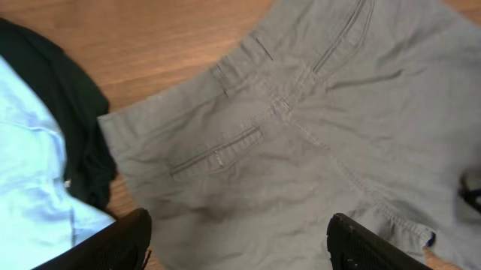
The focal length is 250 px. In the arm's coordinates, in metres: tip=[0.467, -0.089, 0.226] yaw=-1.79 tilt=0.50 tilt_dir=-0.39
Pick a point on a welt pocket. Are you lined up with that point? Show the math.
Welt pocket: at (218, 153)
Spot straight below the gripper: (224, 166)
Offset right in the picture: about -0.009 m
Offset up in the picture: about 0.017 m
Picture right, in the arm's axes = (cos(yaw), sin(yaw)) = (cos(-1.79), sin(-1.79)) = (-0.217, -0.976)
Picture up, in the arm's axes = (-sin(yaw), cos(yaw)) = (0.976, -0.217)
Move = offset right * picture right + offset up * picture up = -0.009 * (-0.217, -0.976) + 0.017 * (0.976, -0.217) = (0.019, 0.005) m
Target = tip + move = (0.467, -0.089) + (0.019, 0.005) = (0.486, -0.084) m
Distance to move = sqrt(0.019^2 + 0.005^2) = 0.01965 m
Lined up (within 0.02 m)? 0.01965 < 0.02, so yes
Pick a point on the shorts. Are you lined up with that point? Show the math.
Shorts: at (301, 150)
Spot straight below the gripper: (224, 166)
Offset right in the picture: about 0.106 m
Offset up in the picture: about 0.023 m
Picture right, in the arm's axes = (cos(yaw), sin(yaw)) = (cos(-1.79), sin(-1.79)) = (-0.217, -0.976)
Picture up, in the arm's axes = (-sin(yaw), cos(yaw)) = (0.976, -0.217)
Move = offset right * picture right + offset up * picture up = 0.106 * (-0.217, -0.976) + 0.023 * (0.976, -0.217) = (-0.001, -0.108) m
Target = tip + move = (0.467, -0.089) + (-0.001, -0.108) = (0.466, -0.197) m
Distance to move = sqrt((-0.001)^2 + (-0.108)^2) = 0.108 m
Lined up (within 0.02 m)? 0.108 >= 0.02, so no
